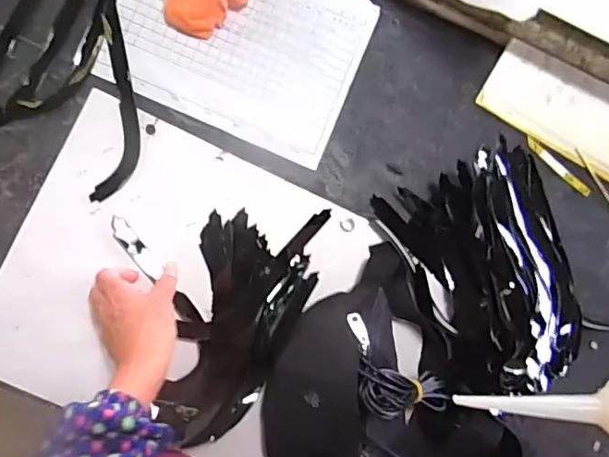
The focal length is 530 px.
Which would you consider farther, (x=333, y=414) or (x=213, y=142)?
(x=213, y=142)

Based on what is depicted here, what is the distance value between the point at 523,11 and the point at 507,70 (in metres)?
0.15

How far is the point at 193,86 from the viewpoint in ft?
1.95

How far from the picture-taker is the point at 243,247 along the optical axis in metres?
0.56

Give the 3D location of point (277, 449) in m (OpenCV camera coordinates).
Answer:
(-0.029, 0.230, 0.542)

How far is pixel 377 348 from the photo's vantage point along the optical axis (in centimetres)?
50.5

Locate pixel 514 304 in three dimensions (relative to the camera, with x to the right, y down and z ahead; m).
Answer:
(0.224, 0.082, 0.568)

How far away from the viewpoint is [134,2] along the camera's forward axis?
586mm

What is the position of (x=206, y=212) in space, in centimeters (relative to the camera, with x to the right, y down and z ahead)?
(-11.0, -1.7, 58.0)

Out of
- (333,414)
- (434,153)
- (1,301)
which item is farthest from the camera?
(434,153)

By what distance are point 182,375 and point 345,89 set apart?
0.37 metres

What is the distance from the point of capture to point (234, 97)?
603mm

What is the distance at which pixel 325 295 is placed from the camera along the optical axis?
0.56 meters

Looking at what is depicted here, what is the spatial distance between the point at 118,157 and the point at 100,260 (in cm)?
11.4

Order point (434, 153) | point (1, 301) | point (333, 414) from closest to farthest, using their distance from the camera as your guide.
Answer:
point (333, 414)
point (1, 301)
point (434, 153)

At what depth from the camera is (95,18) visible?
0.58 meters

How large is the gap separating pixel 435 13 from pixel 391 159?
18.5cm

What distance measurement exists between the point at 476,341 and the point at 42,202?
488mm

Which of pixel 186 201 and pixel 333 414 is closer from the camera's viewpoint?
pixel 333 414

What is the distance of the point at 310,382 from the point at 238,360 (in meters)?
0.08

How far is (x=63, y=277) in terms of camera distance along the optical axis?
0.56m

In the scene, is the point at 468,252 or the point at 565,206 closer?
the point at 468,252

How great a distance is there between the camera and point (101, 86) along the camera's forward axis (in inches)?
22.54
